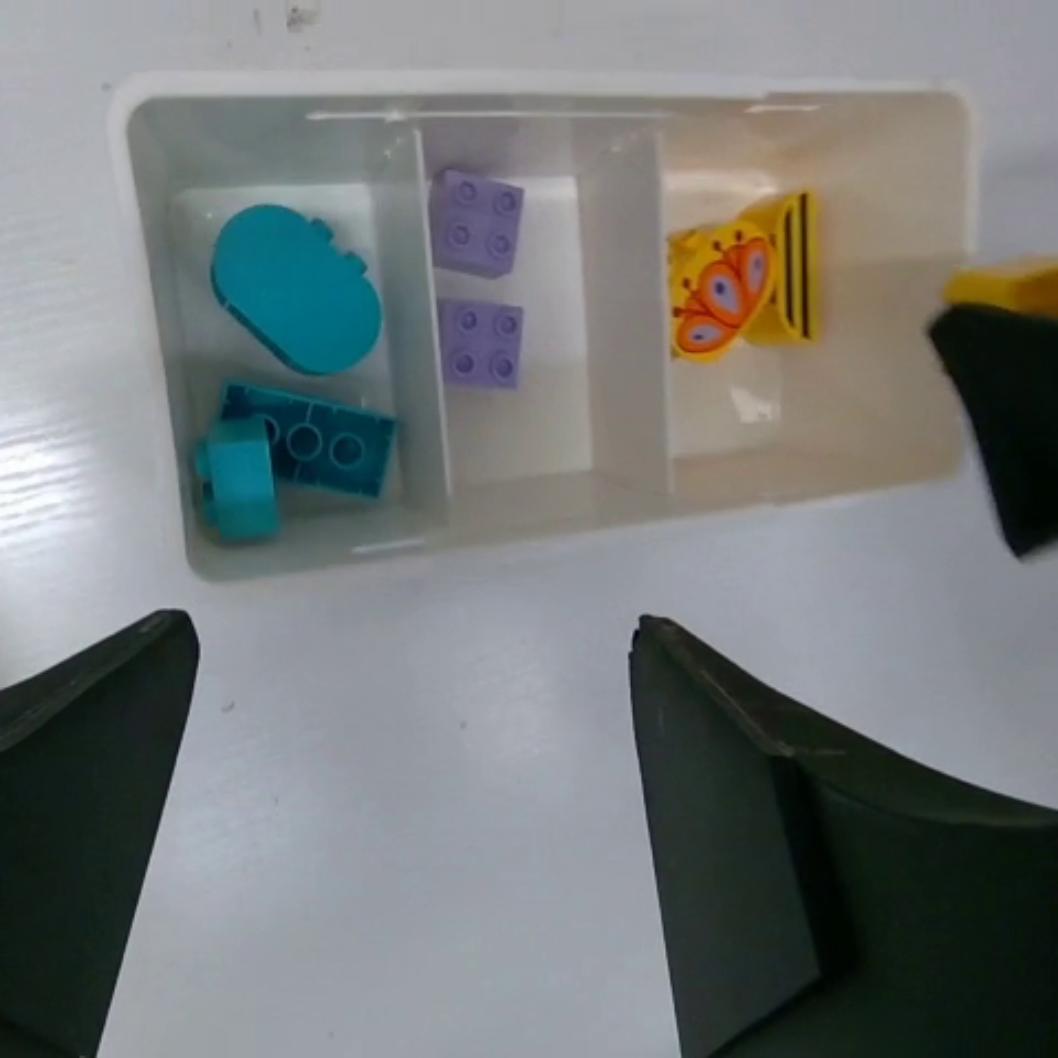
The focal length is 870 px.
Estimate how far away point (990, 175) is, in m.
0.415
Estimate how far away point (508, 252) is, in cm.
32.3
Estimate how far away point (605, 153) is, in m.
0.317
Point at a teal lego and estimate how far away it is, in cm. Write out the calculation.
Location: (303, 296)
Endpoints: (227, 221), (367, 352)
Size in pixels = √((367 - 227)² + (352 - 221)²) = 192 px
Real size ≈ 6.2 cm
Distance from the camera = focal length × real size / size in pixels = 870 × 6.2 / 192 = 28.1 cm
